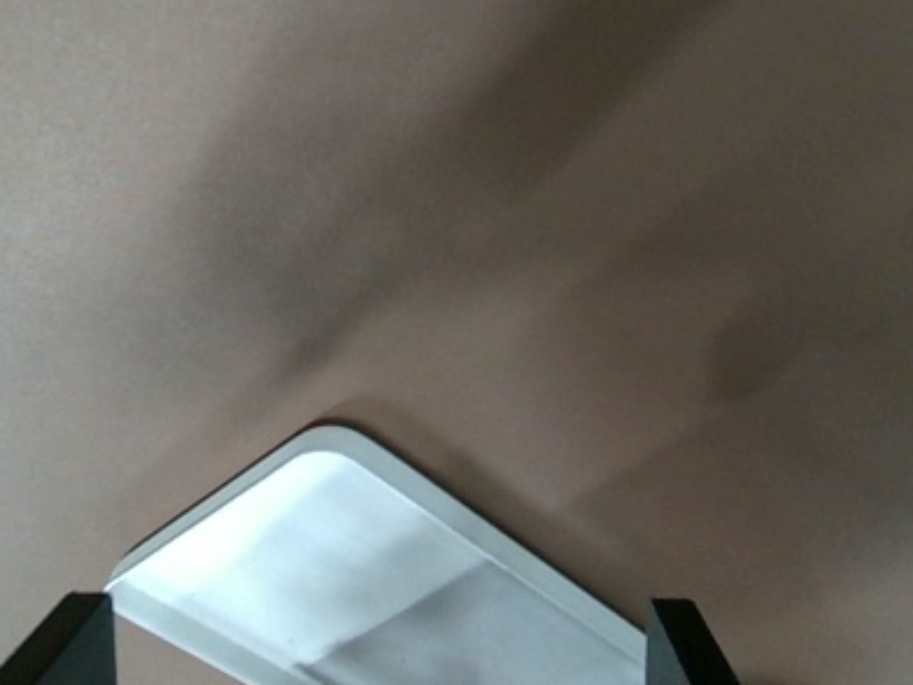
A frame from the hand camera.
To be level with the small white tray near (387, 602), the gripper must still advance 3.4 inches.
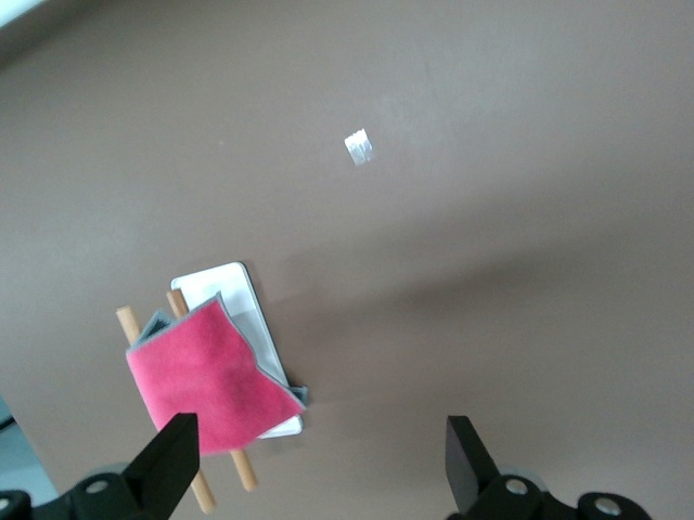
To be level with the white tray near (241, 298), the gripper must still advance 14.2 inches.
